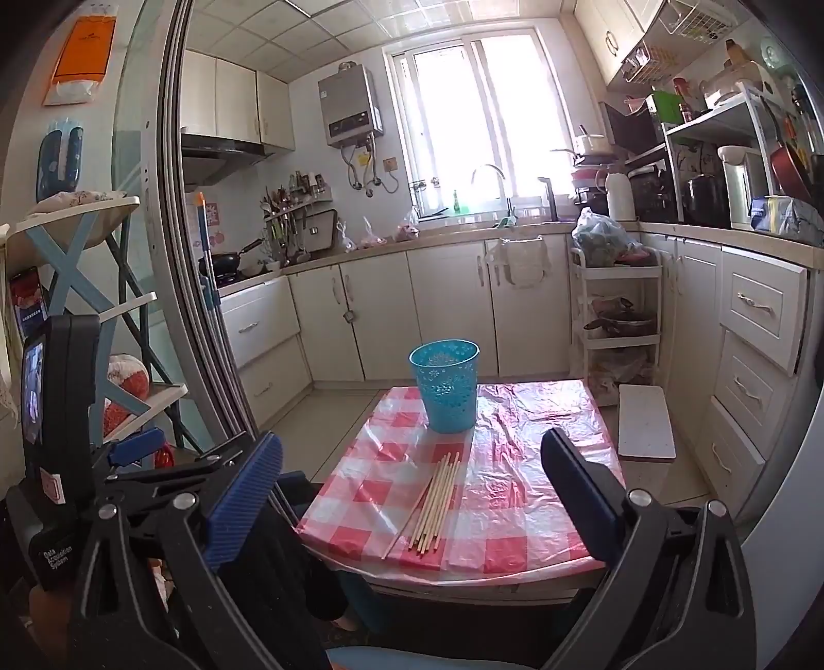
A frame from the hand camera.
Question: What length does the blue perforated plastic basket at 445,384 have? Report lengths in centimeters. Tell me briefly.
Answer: 19.5 centimeters.

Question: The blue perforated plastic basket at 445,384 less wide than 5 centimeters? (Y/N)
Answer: N.

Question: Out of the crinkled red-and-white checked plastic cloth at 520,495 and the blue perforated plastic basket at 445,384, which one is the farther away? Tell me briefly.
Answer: the blue perforated plastic basket

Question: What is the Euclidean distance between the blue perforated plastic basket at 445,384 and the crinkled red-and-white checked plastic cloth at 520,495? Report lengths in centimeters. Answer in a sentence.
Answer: It's about 24.0 centimeters.

